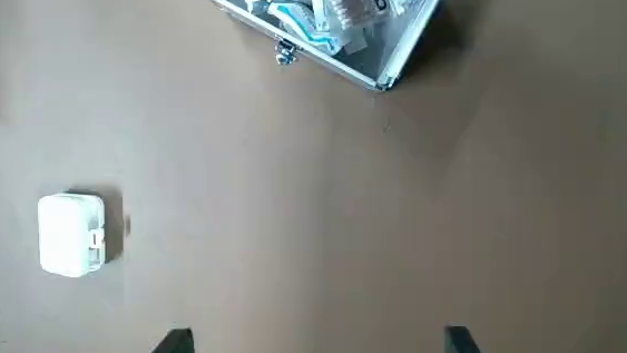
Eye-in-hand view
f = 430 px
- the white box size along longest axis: 11.5 centimeters
